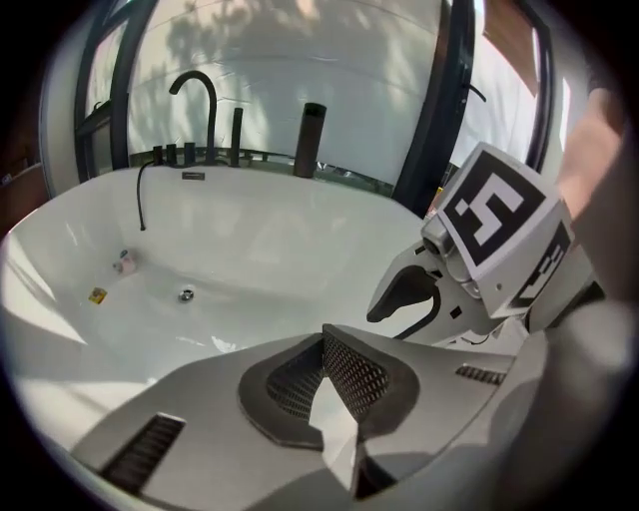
Under 55mm from the camera, point column 340, row 364? Yes or no?

No

Point column 346, row 346 or point column 409, row 192: which one is nearer the camera?

point column 346, row 346

From the viewpoint of this shot, is point column 285, row 137 under 300mm away? Yes or no?

No

Where along the depth axis is point column 396, row 235, counting from the camera? Give it in millimetres. A rough figure will do.

497

How far back from the lens is point column 251, row 180? Give it in millimetres. A rough figure will do.

403

In this photo, does point column 430, row 191 lie less than 900mm from the point the shot was taken from? Yes or no?

Yes

Calculate the distance from point column 340, row 364 to point column 251, row 180. Give it in millimetres. A rough figure will do.

490

